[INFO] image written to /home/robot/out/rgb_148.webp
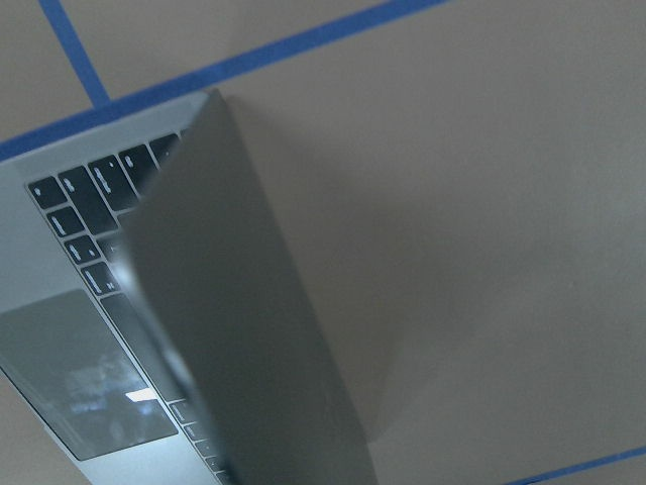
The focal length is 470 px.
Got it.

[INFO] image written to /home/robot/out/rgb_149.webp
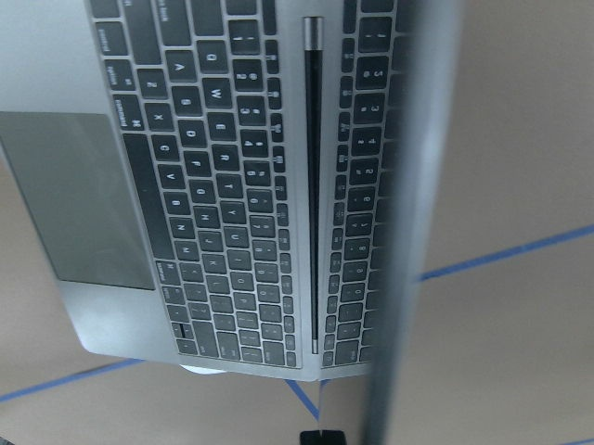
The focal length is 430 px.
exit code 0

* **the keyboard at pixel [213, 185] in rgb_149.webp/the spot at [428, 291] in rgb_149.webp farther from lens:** spot at [428, 291] in rgb_149.webp
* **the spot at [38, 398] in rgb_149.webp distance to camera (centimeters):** 52.2
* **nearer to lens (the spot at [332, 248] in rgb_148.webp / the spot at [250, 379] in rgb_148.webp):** spot at [250, 379] in rgb_148.webp
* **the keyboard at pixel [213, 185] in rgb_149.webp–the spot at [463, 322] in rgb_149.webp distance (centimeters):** 29.4
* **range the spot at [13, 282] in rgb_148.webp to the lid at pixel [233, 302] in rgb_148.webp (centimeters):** 18.2
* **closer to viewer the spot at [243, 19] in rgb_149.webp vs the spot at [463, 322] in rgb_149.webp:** spot at [243, 19] in rgb_149.webp
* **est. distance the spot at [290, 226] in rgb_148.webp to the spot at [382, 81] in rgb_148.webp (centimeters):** 10.1
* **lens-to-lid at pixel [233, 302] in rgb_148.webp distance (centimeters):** 18.5
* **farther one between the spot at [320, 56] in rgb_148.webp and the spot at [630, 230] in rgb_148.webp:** spot at [630, 230] in rgb_148.webp
